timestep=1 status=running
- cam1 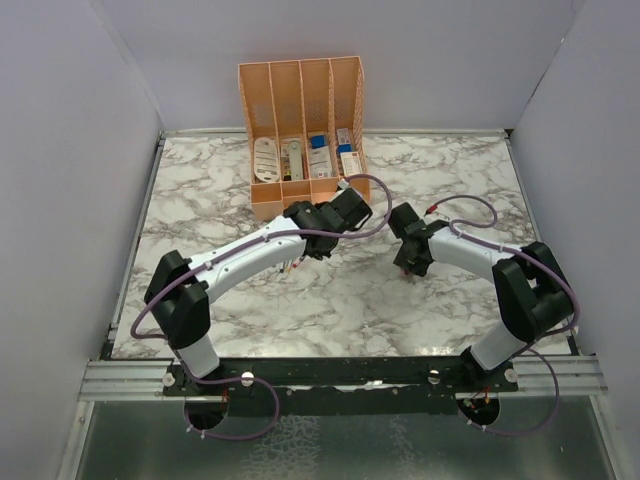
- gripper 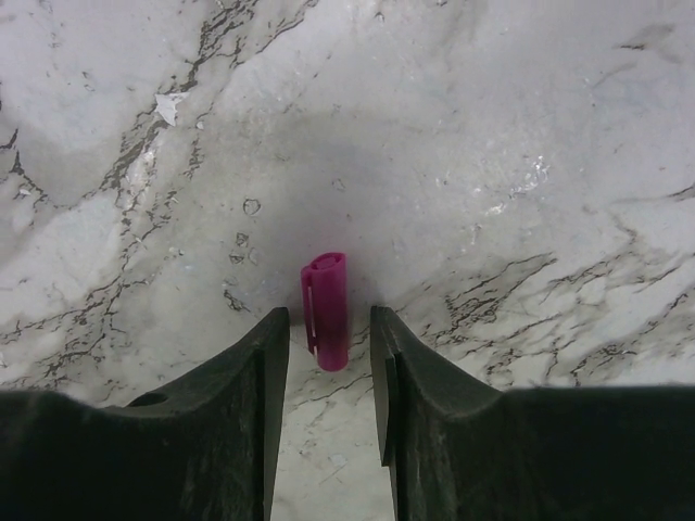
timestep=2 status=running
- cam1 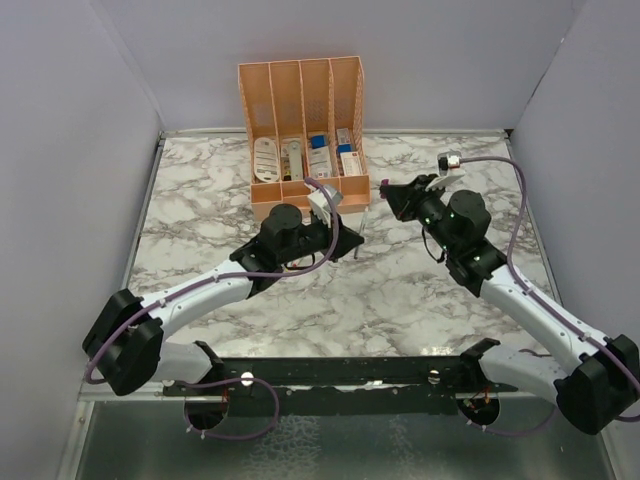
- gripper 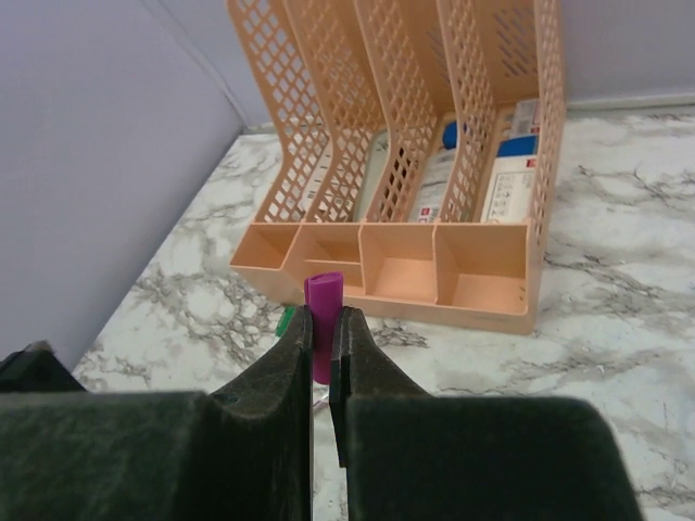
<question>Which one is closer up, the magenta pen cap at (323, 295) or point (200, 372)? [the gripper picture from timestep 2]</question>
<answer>magenta pen cap at (323, 295)</answer>
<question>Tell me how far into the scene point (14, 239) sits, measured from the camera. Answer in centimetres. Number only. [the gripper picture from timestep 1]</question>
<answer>14</answer>
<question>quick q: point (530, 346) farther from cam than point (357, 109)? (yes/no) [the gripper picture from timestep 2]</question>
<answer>No</answer>
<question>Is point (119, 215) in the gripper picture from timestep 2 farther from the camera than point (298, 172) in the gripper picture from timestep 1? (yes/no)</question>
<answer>Yes</answer>
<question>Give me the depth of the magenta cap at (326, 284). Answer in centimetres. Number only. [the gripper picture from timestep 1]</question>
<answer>14</answer>
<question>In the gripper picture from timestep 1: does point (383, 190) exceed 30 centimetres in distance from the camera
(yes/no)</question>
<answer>No</answer>
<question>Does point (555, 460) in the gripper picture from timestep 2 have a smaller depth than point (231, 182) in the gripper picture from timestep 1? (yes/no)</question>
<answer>Yes</answer>
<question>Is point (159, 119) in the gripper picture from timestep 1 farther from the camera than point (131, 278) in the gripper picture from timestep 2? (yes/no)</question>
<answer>No</answer>
